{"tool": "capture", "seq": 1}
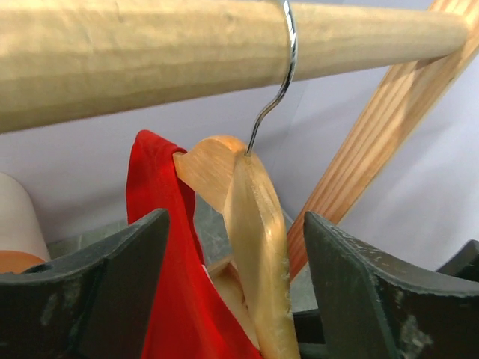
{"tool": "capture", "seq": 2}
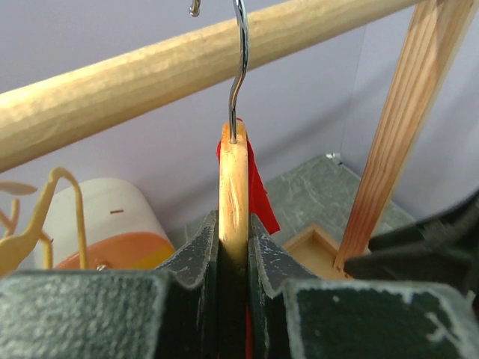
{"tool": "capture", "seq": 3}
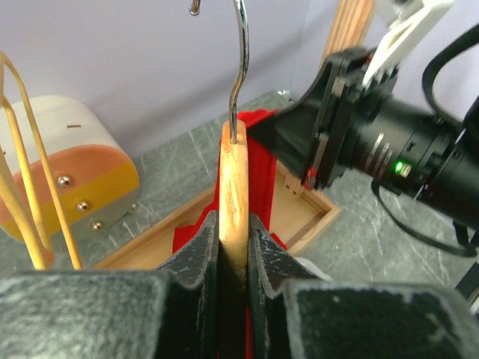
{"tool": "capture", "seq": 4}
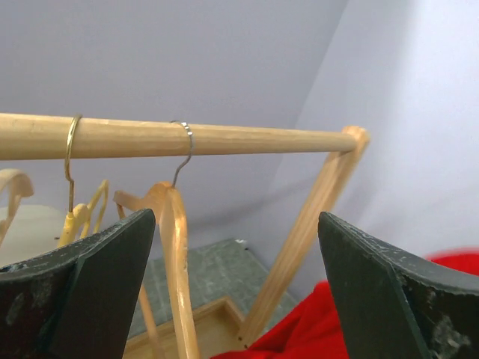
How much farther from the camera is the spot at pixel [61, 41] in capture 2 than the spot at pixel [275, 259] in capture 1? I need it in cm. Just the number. 29.4
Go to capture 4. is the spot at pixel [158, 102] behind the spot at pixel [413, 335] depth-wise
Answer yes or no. yes
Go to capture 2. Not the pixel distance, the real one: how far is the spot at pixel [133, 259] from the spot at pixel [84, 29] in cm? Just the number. 36.3
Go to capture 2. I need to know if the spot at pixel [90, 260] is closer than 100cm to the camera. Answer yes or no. yes
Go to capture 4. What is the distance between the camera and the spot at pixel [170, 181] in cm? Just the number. 74.2
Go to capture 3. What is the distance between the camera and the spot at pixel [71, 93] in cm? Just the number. 56.2
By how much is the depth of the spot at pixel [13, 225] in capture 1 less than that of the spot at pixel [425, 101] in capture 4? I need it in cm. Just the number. 25.9
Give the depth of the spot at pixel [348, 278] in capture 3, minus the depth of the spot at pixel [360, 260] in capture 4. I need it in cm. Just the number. 49.8
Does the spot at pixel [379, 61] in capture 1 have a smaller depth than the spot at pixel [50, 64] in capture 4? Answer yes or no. yes
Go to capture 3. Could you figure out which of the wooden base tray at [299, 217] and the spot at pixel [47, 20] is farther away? wooden base tray at [299, 217]
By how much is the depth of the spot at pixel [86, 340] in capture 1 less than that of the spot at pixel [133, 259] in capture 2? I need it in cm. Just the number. 43.3
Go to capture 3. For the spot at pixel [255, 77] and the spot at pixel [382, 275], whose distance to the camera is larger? spot at pixel [255, 77]
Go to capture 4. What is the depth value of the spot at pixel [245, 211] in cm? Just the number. 102.7
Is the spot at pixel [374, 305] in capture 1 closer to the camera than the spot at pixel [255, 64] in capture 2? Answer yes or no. yes
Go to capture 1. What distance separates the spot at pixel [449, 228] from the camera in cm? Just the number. 52.3
